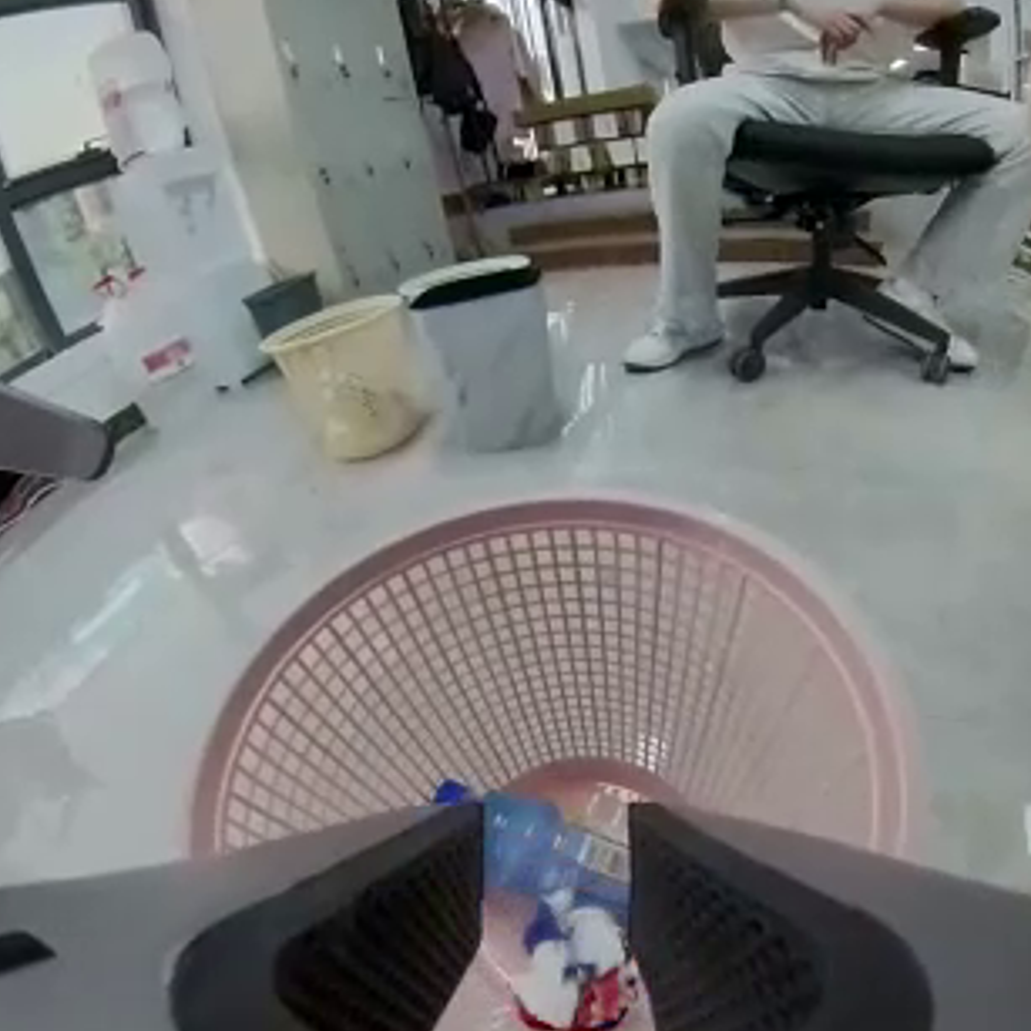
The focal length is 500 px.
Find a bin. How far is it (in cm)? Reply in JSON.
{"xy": [481, 310], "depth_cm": 67.9}
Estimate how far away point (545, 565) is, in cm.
27.6
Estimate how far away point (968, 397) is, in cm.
78.6
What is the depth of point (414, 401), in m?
0.980
